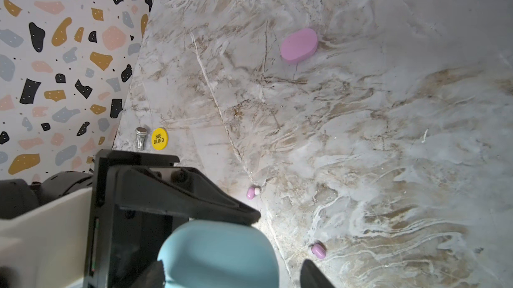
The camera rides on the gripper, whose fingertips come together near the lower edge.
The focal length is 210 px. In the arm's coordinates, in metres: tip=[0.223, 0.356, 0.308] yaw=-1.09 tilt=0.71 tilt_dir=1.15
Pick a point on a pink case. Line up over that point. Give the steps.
Pink case: pixel (298, 46)
Spot straight below the gripper: (235, 271)
Offset right in the picture ≈ -0.019 m (as if seen from straight overhead; perspective puts the point's pixel right of the landing spot)
Offset up in the picture ≈ 0.233 m
Picture right, in the arm's axes = (cos(yaw), sin(yaw)) = (cos(-1.09), sin(-1.09)) = (0.462, -0.887)
Picture up, in the arm's axes = (-sin(yaw), cos(yaw)) = (0.887, 0.462)
Move = offset right · picture right + offset up · picture up = -0.019 · (0.462, -0.887) + 0.233 · (0.887, 0.462) = (0.198, 0.124) m
New position = tip + move = (0.223, 0.356) + (0.198, 0.124) = (0.421, 0.480) m
Distance to move = √(0.198² + 0.124²) = 0.234 m
Lined up before the move (within 0.02 m)? 0.234 ≥ 0.02, so no
